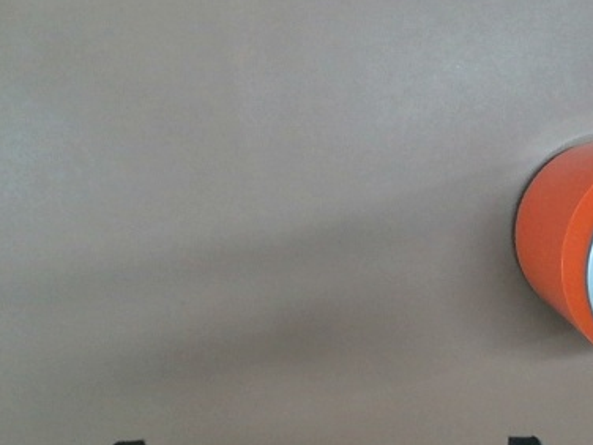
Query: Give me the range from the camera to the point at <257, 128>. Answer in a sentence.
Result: It's about 629 millimetres away.
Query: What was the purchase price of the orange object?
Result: The photo cannot show that.
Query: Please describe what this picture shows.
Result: The picture shows a mostly bare greyish-brown surface with a rounded orange object partly visible at the right edge.
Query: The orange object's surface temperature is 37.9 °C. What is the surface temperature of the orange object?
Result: 37.9 °C
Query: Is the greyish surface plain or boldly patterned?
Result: It is plain.
